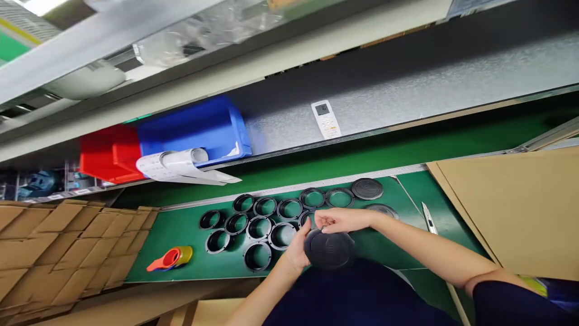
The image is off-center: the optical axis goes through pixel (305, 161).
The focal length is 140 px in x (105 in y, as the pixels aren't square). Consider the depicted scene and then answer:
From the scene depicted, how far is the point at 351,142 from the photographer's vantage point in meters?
0.868

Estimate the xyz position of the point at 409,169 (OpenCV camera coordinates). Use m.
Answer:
(0.469, 0.046, 0.649)

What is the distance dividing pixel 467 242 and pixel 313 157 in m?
0.770

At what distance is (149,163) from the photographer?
0.446 meters

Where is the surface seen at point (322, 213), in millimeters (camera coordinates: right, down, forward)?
(40, 166, 349)

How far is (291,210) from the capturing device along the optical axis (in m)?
0.715

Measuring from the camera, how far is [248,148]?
0.434 m

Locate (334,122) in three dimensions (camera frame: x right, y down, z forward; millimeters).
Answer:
(80, -144, 399)

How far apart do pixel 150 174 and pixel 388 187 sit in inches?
34.61

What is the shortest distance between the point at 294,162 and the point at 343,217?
2.351 feet

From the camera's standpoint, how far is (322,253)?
0.331m

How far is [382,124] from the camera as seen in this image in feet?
1.280

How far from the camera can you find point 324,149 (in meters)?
0.908

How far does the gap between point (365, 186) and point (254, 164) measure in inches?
31.60

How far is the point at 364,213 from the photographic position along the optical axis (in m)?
0.317

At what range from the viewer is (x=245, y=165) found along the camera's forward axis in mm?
1117
